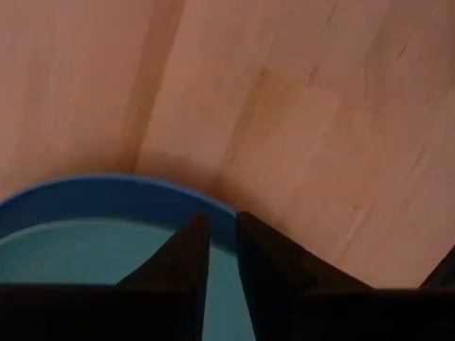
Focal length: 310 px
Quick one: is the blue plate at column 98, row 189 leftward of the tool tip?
yep
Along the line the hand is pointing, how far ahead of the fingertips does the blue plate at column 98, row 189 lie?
The blue plate at column 98, row 189: 54 millimetres.
